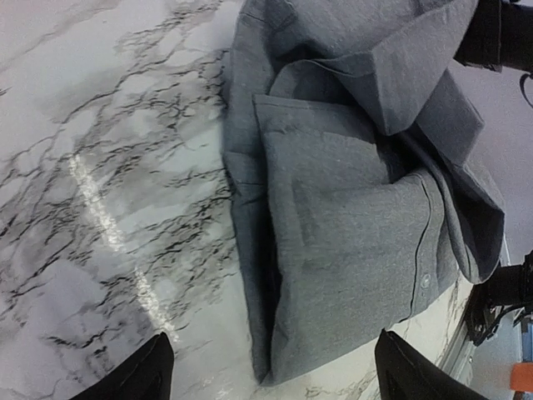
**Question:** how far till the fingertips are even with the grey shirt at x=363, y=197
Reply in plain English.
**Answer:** Close to 7.6 cm.

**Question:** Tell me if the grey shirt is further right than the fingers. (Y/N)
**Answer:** Y

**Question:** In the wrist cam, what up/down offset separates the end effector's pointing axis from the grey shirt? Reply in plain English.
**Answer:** 2.8 cm up.

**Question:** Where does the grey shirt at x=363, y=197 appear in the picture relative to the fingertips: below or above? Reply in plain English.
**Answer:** In the picture, the grey shirt at x=363, y=197 is above the fingertips.

